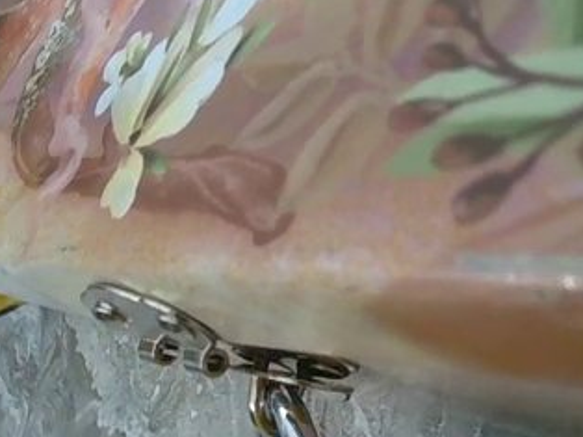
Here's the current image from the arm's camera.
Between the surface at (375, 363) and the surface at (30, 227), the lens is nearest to the surface at (375, 363).
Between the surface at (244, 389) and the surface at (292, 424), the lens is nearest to the surface at (292, 424).
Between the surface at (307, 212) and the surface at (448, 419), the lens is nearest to the surface at (307, 212).
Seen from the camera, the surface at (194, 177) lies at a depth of 2.7 in.
